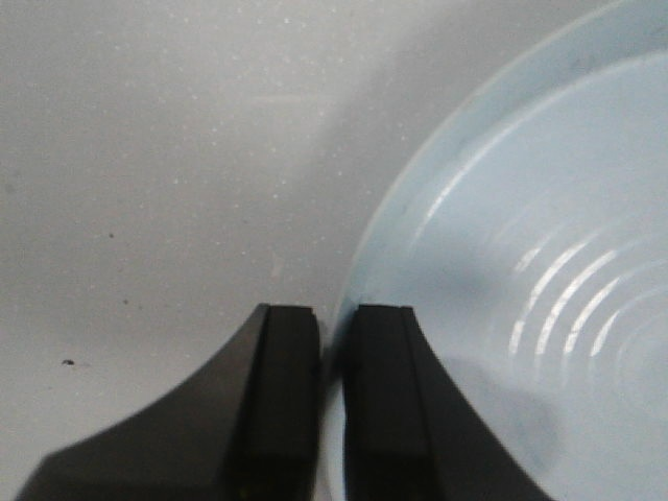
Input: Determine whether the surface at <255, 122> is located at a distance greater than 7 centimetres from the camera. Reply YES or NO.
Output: YES
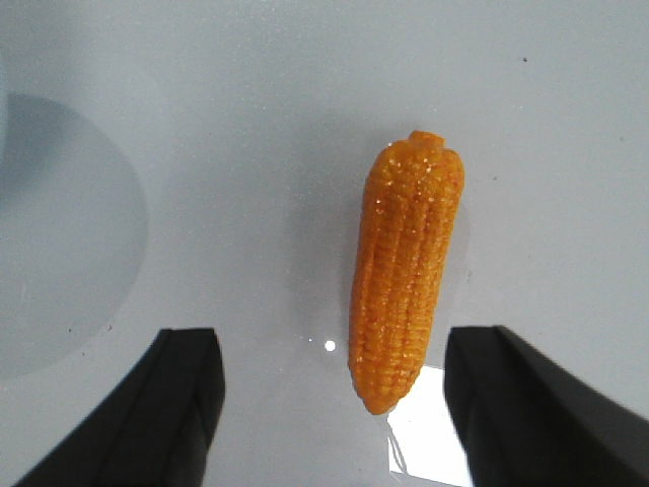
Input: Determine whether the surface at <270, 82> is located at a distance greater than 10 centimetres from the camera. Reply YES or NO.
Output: YES
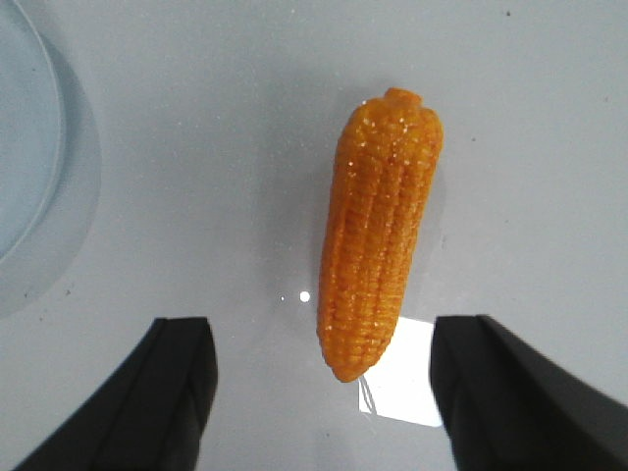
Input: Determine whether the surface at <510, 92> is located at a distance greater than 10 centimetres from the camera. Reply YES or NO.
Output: YES
